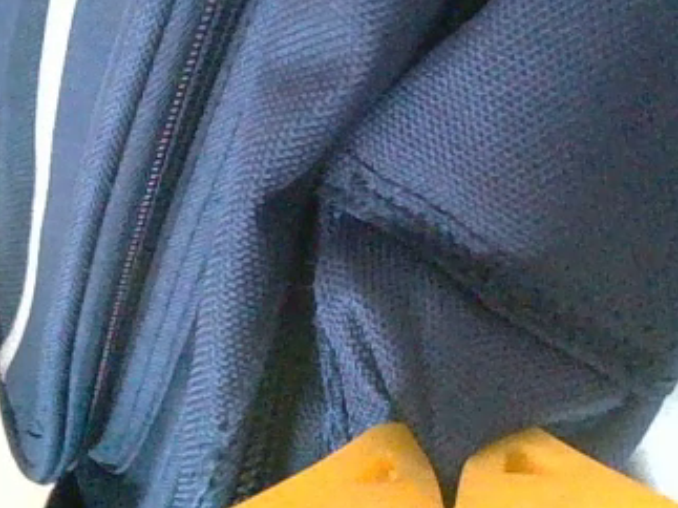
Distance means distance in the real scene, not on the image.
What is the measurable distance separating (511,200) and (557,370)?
2.0 centimetres

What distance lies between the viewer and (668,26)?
3.36 inches

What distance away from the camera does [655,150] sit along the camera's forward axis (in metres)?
0.089

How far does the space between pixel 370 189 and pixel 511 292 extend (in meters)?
0.019

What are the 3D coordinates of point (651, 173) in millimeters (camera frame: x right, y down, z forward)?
(35, -9, 89)

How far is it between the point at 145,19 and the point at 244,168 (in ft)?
0.125

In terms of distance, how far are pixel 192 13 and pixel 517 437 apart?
0.073 meters

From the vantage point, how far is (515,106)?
0.274 ft

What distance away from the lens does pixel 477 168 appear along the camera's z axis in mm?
85

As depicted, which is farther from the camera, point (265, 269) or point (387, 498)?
point (265, 269)

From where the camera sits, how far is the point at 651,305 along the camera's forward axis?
9.3 cm

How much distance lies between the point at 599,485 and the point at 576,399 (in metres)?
0.017

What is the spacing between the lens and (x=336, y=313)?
0.093 meters

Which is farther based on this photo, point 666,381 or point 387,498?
point 666,381

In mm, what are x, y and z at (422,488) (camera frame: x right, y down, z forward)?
(8, 21, 77)

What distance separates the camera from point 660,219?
91 millimetres

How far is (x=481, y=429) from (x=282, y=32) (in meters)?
0.049

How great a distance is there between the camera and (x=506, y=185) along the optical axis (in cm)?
8.4

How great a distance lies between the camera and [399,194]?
0.288ft

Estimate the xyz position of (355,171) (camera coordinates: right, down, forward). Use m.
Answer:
(0.002, -0.009, 0.091)
